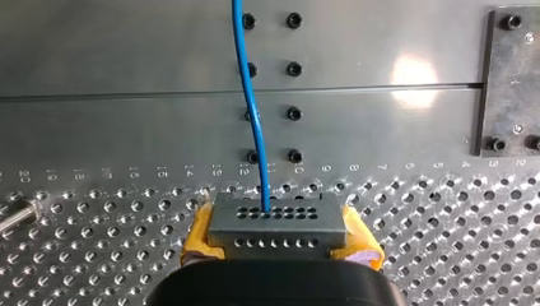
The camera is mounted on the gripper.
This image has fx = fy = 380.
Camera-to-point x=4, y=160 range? 0.277 metres
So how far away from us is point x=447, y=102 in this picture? 0.268 metres
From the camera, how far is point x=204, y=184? 0.282 metres
